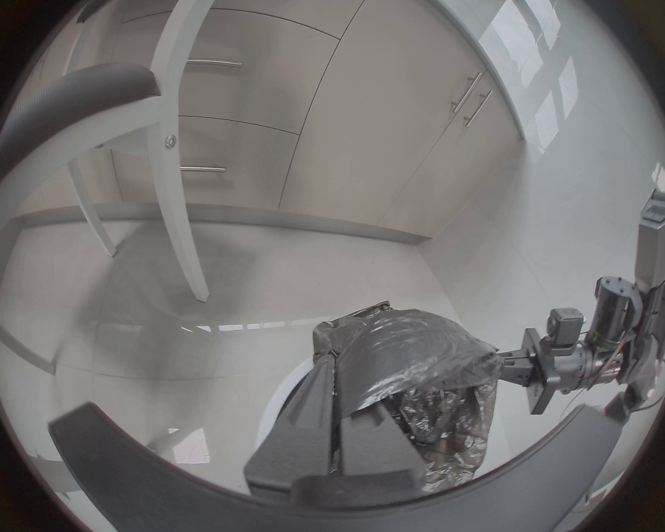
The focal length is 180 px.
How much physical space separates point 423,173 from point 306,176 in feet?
1.260

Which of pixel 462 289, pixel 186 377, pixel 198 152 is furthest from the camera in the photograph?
pixel 462 289

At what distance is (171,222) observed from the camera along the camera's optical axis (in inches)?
7.46

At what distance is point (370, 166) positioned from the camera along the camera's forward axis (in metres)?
0.460

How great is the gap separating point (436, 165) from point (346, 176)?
0.317m

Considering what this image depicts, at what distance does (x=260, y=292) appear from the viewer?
0.450 meters

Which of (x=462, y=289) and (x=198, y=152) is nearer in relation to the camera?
(x=198, y=152)

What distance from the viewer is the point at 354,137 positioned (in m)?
0.379

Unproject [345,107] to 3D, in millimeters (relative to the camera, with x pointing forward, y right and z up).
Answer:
(314, 29, 349)

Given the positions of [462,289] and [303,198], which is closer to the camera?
[303,198]

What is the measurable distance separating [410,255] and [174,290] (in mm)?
967

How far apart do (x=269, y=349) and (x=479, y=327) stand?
857mm

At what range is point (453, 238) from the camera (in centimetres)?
77.5

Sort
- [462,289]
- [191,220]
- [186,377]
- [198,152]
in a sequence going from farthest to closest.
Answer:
[462,289], [191,220], [198,152], [186,377]

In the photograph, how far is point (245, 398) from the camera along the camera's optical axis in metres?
0.291

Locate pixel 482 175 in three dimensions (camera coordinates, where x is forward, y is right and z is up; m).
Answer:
(0.563, 0.631, 0.382)

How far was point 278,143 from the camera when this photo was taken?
13.66 inches

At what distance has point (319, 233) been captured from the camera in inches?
27.30

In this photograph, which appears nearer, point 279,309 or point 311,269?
point 279,309

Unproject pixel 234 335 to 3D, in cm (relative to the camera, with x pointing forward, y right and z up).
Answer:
(36.0, -22.0, -15.5)

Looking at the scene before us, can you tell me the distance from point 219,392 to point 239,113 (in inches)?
22.09

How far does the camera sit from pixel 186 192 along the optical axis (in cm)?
35.6

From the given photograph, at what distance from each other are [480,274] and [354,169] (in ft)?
2.302
